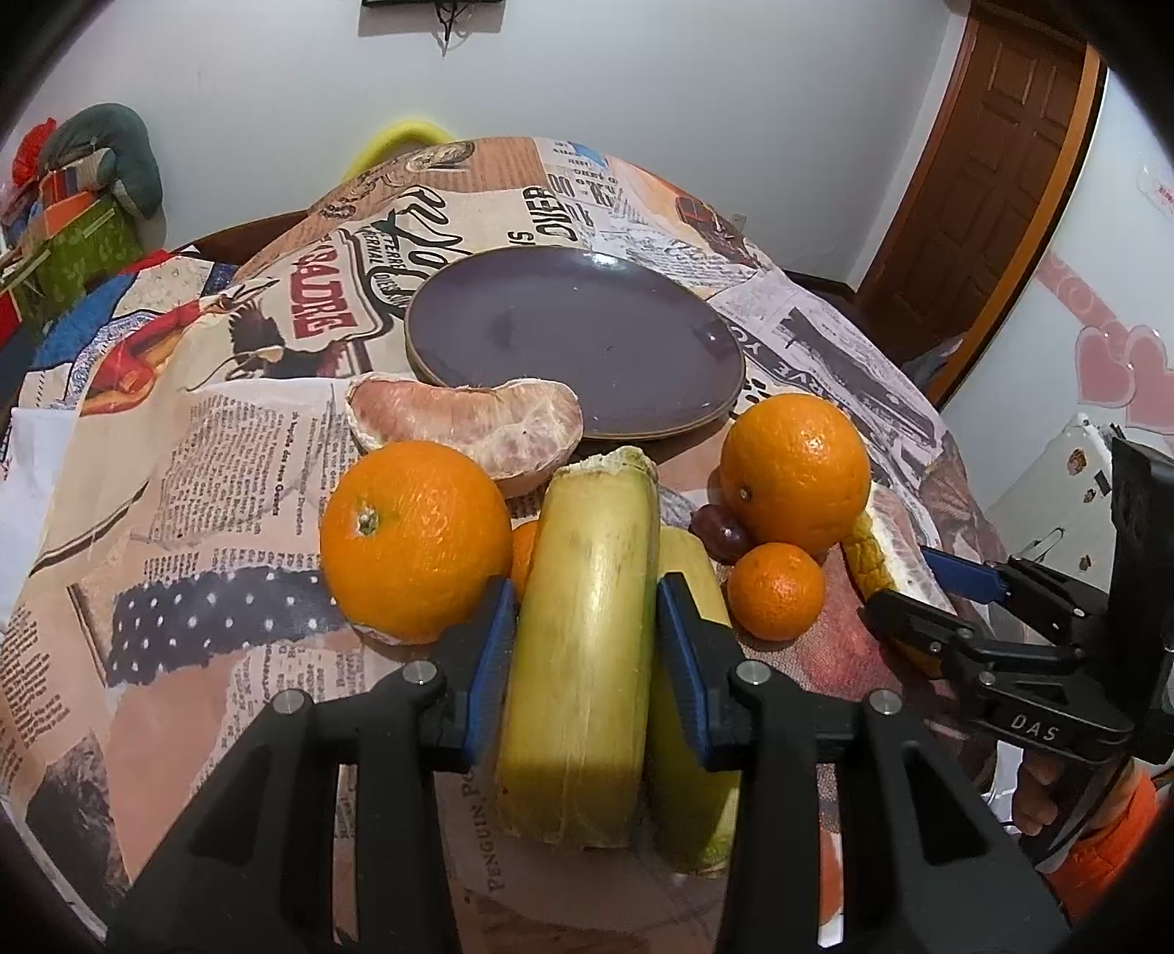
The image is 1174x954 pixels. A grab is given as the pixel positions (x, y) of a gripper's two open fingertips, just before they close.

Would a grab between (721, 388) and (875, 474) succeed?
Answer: No

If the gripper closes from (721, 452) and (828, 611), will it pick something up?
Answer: No

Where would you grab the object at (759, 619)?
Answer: [[718, 493], [871, 511]]

